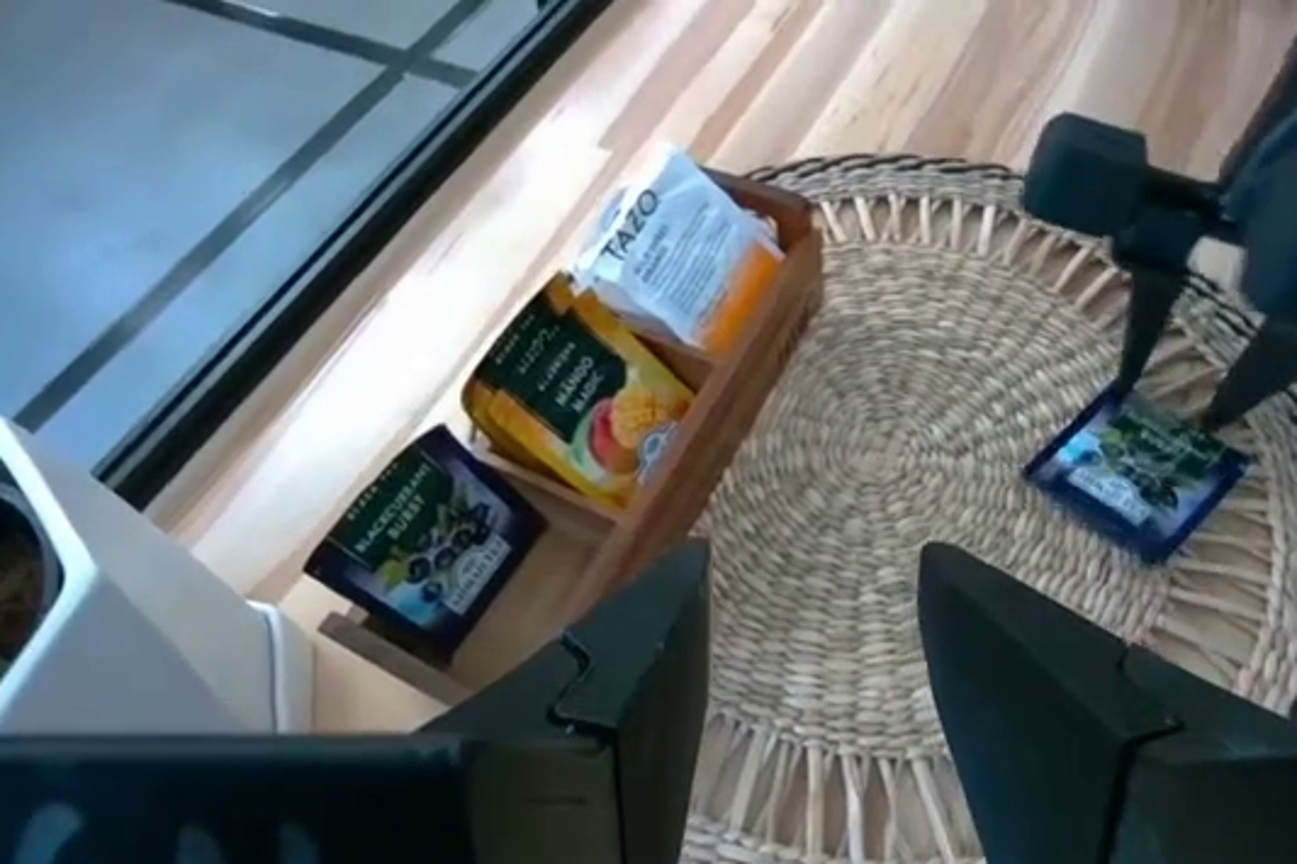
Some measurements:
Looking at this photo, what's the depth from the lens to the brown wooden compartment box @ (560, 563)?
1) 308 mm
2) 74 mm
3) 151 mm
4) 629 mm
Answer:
1
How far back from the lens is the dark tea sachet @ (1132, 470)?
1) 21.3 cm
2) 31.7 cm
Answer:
2
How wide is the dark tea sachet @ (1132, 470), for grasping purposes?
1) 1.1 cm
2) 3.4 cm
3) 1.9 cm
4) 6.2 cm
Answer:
4
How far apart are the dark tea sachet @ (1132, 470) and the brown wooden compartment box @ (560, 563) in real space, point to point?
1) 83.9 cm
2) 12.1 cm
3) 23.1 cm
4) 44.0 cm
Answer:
3
